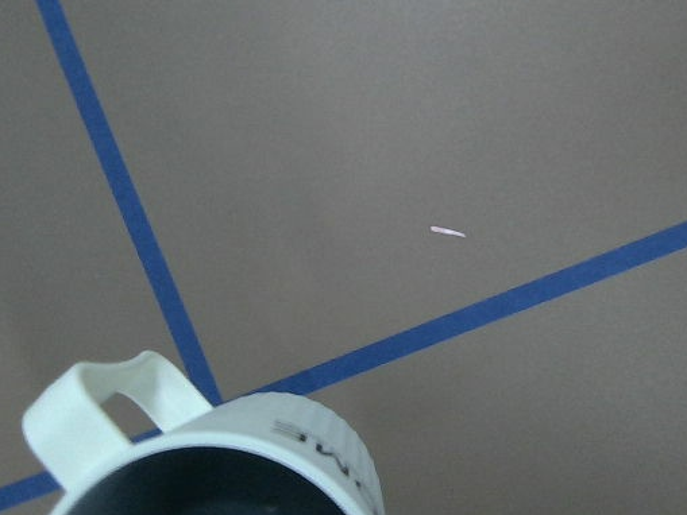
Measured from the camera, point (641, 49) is 259 mm away.
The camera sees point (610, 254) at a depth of 260 mm.
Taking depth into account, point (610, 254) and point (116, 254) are 211 mm apart.
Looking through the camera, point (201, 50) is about 271 mm away.
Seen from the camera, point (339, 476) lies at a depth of 158 mm.
